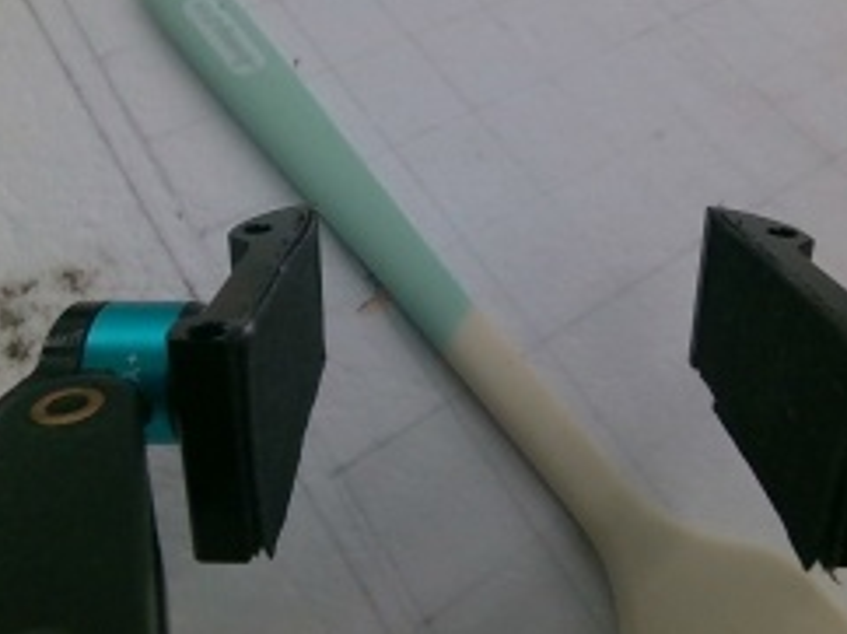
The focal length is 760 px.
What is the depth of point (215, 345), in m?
0.068
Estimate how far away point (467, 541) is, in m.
0.111
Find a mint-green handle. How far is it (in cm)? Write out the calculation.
Position in the image: (218, 40)
Opposite edges: (278, 162), (328, 118)
Size in pixels = √((328 − 278)² + (162 − 118)²) = 67 px
Real size ≈ 1.3 cm
Depth = focal length × real size ÷ size in pixels = 760 × 1.3 ÷ 67 = 14.7 cm
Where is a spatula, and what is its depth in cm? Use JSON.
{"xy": [708, 590], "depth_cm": 11.0}
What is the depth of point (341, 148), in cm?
14.5
